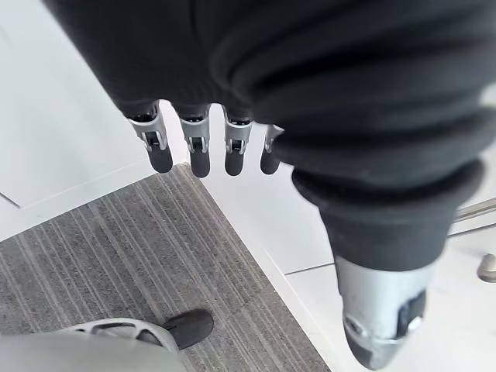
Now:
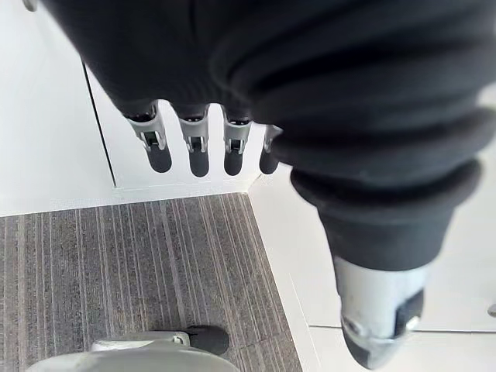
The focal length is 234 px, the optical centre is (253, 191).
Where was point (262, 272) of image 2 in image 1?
[228, 238]
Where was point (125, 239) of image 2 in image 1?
[62, 259]
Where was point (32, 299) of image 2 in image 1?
out of view
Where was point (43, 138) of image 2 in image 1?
out of view
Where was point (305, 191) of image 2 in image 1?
on the gripper
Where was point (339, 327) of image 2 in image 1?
[308, 268]
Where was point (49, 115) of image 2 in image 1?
out of view
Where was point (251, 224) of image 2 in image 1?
[202, 195]
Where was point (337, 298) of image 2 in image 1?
[297, 242]
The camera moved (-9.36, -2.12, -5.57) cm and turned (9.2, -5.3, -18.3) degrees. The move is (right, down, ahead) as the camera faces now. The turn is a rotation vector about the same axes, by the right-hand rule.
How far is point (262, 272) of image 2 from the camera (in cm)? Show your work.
Match in image 1: (228, 238)
Lens distortion: small
Corrected for the turn = (228, 238) rotated by (-9.2, 5.3, 18.3) degrees = (229, 270)
Parallax in x = 229 - 262 = -33 px
Pixels from centre = 229 - 253 = -24 px
Depth = (focal length · move right - pixels from centre · move ahead) / parallax = (234 · (-9.36) - (-24) · (-5.57)) / (-33) = (-2190.24 - 133.68) / (-33) = -2323.92 / (-33) = 70.4 cm
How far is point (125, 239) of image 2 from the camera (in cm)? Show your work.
Match in image 1: (62, 259)
Lens distortion: small
Corrected for the turn = (62, 259) rotated by (-9.2, 5.3, 18.3) degrees = (72, 235)
Parallax in x = 72 - 125 = -53 px
Pixels from centre = 72 - 253 = -181 px
Depth = (focal length · move right - pixels from centre · move ahead) / parallax = (234 · (-9.36) - (-181) · (-5.57)) / (-53) = (-2190.24 - 1008.17) / (-53) = -3198.41 / (-53) = 60.3 cm
